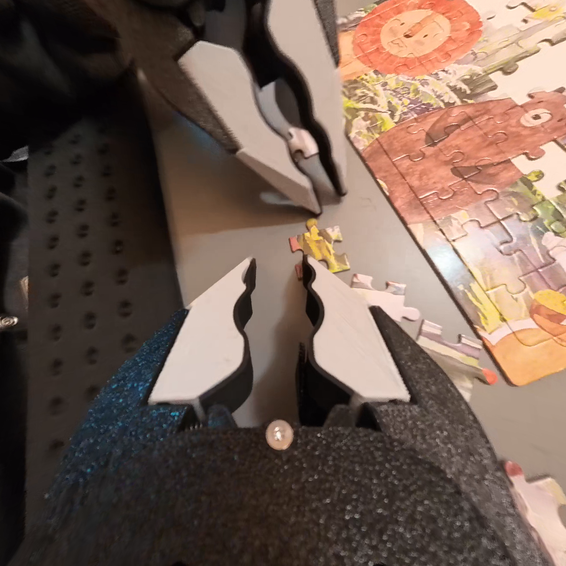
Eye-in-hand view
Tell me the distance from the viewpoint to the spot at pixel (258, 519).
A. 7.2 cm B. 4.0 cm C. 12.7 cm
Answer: B
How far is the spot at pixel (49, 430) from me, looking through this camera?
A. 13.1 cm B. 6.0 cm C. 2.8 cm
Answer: A
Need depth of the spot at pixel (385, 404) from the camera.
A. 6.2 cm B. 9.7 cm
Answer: A
